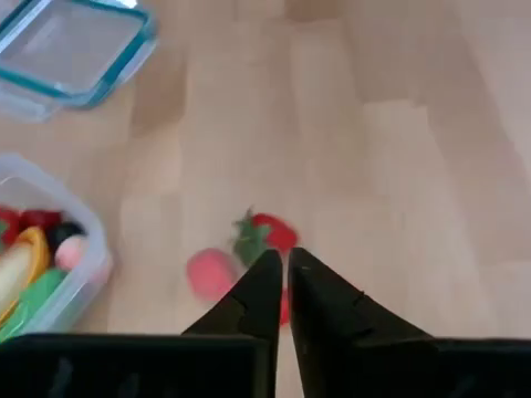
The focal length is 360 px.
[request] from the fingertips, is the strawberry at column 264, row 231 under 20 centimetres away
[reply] yes
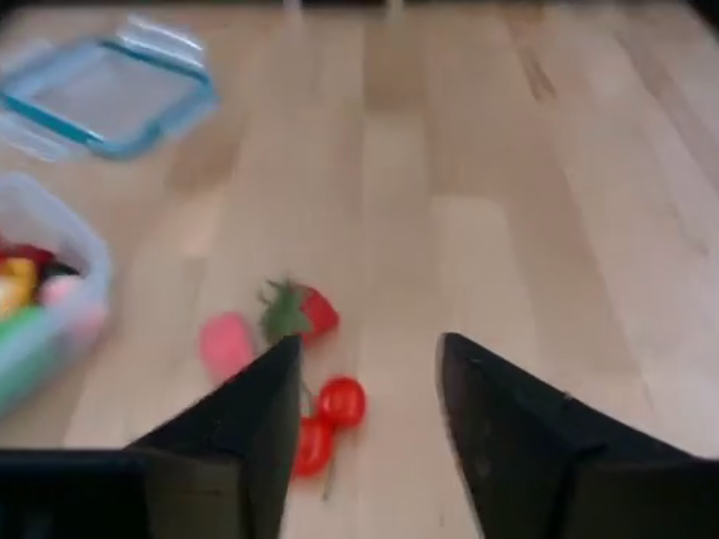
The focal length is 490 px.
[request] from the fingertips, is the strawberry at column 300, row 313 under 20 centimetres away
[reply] yes
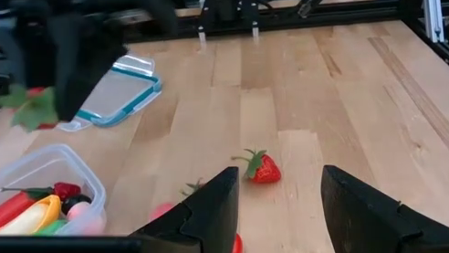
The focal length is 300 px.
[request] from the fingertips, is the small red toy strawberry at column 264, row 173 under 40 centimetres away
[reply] yes
